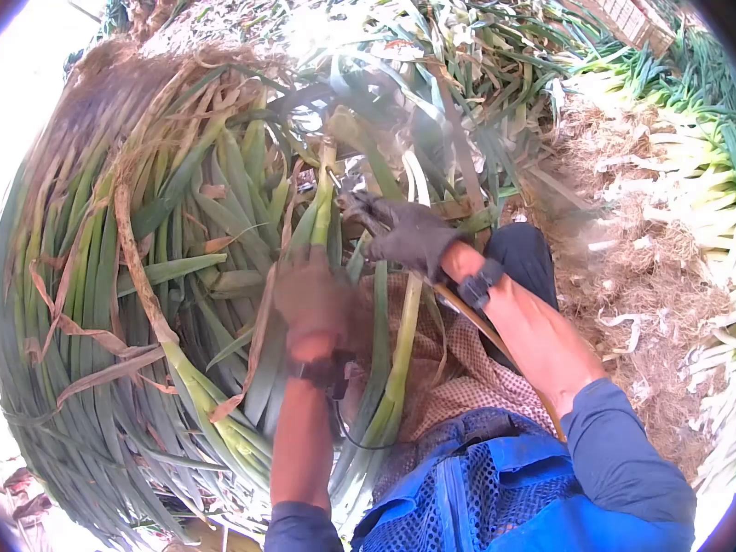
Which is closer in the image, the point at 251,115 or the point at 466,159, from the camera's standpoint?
the point at 251,115

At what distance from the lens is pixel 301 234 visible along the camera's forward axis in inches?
17.20

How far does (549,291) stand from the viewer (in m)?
0.384

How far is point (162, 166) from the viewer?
31.2 cm

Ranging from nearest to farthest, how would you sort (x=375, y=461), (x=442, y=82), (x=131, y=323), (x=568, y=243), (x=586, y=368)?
(x=586, y=368), (x=131, y=323), (x=375, y=461), (x=442, y=82), (x=568, y=243)

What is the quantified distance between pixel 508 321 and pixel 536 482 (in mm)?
191

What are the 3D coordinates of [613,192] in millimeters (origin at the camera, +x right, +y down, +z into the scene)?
(646, -223, 501)

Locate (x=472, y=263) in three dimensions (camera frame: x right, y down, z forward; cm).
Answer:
(11.2, -1.4, 28.8)

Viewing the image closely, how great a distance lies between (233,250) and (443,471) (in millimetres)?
376

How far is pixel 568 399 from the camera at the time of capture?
0.223 metres

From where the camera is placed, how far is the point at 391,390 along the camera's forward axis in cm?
38.9

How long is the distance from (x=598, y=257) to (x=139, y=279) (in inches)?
34.53

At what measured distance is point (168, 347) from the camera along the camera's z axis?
0.291 metres

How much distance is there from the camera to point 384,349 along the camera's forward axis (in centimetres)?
39.4

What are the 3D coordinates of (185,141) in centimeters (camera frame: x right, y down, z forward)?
(-28.9, -21.6, 34.3)

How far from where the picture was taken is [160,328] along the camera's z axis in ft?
0.934

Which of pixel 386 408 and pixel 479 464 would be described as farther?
pixel 386 408

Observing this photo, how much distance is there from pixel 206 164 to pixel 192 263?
177mm

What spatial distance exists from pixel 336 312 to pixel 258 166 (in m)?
0.275

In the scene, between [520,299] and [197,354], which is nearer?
[520,299]

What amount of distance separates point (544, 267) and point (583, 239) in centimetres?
29.6

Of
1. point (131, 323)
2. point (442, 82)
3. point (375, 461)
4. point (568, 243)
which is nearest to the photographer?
point (131, 323)

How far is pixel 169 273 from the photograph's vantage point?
1.042 feet
